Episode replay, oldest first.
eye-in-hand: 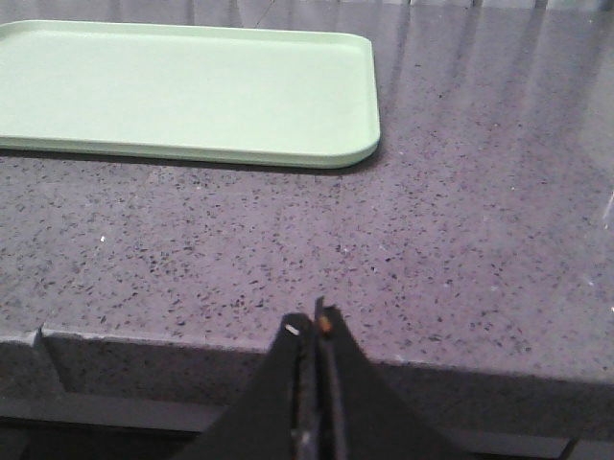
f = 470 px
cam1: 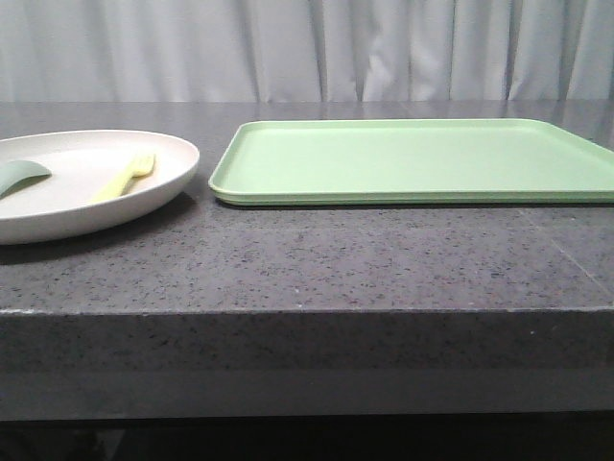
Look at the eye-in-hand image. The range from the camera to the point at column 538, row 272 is 212 mm.
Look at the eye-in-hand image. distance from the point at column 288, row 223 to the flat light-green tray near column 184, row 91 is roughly 185 mm
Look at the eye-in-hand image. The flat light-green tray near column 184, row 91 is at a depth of 369 mm.
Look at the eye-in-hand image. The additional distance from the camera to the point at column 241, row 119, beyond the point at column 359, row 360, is 247 mm.
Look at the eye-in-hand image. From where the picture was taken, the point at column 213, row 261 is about 214 mm away.
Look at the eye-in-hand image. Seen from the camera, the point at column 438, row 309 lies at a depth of 192 mm.
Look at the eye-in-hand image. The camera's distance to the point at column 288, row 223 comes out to 239 mm.
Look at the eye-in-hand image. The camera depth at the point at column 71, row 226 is 234 mm.
